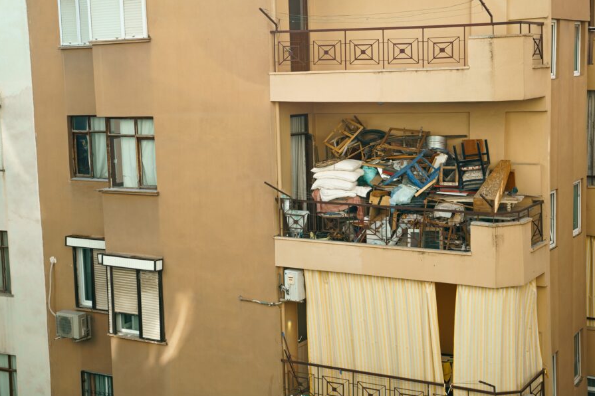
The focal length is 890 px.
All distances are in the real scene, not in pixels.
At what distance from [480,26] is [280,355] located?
7.37 metres

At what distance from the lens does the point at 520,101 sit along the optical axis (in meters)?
16.5

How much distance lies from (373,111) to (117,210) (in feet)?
19.3

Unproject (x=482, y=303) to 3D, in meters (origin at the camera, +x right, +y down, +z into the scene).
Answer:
(3.19, 1.83, 15.47)

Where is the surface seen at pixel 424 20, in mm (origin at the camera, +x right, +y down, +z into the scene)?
(2490, -3475, 17507)

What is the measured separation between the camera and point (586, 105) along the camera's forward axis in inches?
757

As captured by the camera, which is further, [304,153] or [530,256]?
[304,153]

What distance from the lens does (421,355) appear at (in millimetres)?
16345

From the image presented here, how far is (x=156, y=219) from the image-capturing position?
61.4ft

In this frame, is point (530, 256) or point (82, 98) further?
point (82, 98)

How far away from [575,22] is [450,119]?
3.38m

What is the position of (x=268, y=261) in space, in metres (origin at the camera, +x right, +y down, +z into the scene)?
(-0.56, 1.24, 17.48)

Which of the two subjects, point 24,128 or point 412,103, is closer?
point 412,103

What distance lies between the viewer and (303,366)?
17984 mm

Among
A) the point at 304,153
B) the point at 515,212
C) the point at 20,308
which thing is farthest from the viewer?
the point at 20,308

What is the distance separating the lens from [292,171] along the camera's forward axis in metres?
18.1

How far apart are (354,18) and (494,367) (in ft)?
24.4

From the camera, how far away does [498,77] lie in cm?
1523

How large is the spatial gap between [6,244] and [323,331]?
934cm

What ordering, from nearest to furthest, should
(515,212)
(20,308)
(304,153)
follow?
(515,212), (304,153), (20,308)

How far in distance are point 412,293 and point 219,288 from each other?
4153mm

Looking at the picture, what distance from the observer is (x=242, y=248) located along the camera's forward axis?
58.3 ft

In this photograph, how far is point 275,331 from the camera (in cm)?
1759
